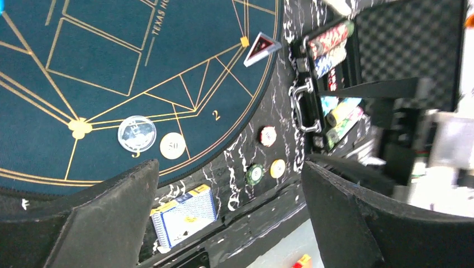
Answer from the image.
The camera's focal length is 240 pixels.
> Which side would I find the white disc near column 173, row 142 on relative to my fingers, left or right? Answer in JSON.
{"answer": "left"}
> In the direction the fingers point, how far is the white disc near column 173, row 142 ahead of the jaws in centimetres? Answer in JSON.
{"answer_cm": 14.3}
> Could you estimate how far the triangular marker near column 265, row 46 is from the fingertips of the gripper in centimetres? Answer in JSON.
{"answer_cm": 31.8}
